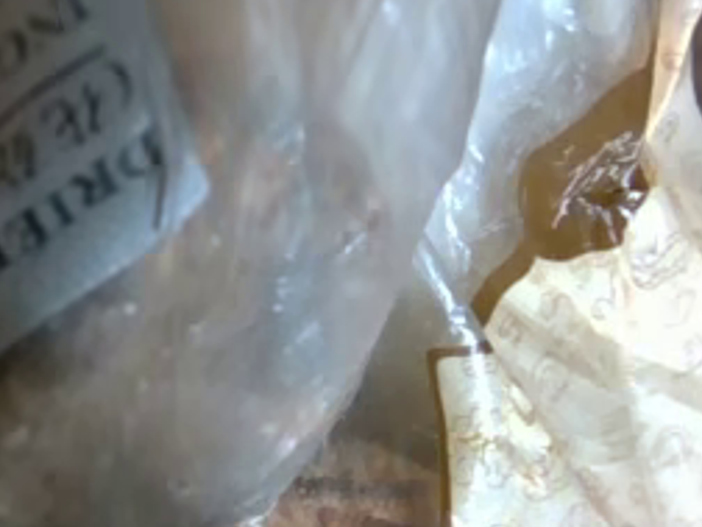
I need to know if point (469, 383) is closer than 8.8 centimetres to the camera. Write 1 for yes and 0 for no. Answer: 0
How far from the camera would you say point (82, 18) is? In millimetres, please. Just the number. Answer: 65
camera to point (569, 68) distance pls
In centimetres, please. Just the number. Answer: 11
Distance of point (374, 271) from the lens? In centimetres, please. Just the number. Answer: 10
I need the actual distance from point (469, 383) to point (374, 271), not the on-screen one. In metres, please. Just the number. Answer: 0.03
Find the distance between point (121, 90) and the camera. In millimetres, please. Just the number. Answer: 69
